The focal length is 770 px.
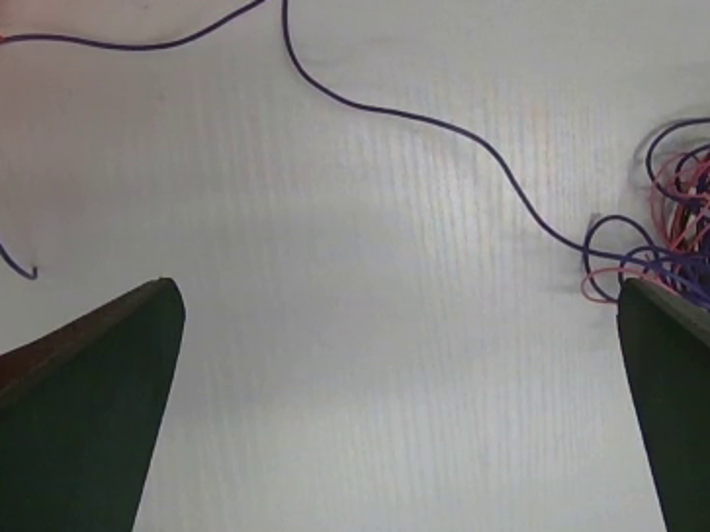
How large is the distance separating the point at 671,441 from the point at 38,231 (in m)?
0.23

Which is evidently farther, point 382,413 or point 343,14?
point 382,413

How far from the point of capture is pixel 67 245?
286 mm

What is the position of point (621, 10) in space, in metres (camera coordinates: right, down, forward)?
(0.105, -0.101, 0.289)

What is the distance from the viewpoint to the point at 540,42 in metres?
0.29

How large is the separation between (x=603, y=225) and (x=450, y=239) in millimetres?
62

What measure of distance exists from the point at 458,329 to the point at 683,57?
0.463 ft

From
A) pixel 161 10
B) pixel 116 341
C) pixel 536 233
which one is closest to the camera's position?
pixel 116 341

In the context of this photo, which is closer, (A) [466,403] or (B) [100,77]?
(B) [100,77]

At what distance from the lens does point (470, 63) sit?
11.33 inches

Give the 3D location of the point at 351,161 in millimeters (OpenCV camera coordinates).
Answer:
(-1, -40, 289)

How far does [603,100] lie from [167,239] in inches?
6.92

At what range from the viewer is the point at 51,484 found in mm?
102

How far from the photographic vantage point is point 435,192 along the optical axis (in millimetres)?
293

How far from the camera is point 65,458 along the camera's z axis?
106 mm

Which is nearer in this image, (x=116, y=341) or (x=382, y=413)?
(x=116, y=341)

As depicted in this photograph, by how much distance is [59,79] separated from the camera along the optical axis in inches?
10.95

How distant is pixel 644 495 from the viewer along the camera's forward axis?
31.6cm

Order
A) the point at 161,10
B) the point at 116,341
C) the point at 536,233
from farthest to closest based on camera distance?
1. the point at 536,233
2. the point at 161,10
3. the point at 116,341

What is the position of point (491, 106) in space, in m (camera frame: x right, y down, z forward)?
(0.053, -0.062, 0.290)

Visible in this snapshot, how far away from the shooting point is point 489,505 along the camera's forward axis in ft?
1.02

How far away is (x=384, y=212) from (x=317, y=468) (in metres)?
0.10

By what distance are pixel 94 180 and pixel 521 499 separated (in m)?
0.21
